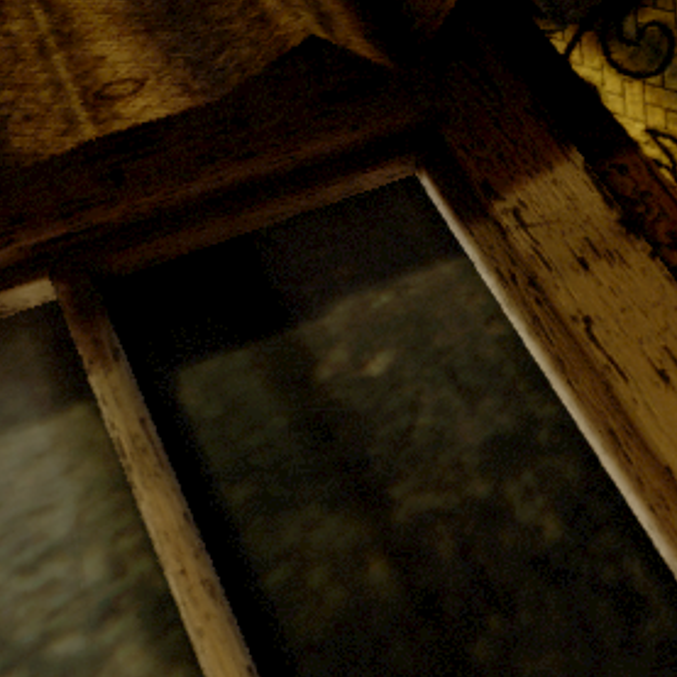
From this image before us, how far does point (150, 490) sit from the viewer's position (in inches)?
28.9

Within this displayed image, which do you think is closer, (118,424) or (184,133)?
(118,424)

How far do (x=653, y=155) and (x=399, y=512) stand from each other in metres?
0.41

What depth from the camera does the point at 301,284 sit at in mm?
884

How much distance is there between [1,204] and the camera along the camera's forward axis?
0.86 meters

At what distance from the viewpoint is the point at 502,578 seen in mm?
699

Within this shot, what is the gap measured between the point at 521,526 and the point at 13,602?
0.45m

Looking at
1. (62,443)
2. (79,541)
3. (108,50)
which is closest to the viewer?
(108,50)

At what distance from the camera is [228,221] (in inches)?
35.4

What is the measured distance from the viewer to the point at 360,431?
79 centimetres

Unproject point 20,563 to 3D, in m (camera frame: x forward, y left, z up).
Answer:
(0.75, 0.27, -0.20)

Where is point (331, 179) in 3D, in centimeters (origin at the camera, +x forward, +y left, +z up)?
(91, 0, 17)

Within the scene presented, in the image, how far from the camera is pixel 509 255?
0.84 meters

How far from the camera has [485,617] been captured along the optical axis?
26.9 inches

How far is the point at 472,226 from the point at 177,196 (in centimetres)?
31

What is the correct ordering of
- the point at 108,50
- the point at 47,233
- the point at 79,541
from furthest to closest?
the point at 47,233
the point at 79,541
the point at 108,50

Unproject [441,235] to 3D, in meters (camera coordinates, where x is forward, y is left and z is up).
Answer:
(0.91, -0.12, 0.12)

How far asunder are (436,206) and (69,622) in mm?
569

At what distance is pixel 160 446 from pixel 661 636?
495 mm

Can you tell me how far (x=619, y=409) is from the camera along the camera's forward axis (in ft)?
2.42

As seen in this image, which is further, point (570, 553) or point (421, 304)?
point (421, 304)

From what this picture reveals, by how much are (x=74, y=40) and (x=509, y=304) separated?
45cm

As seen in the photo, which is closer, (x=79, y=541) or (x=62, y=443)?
(x=79, y=541)
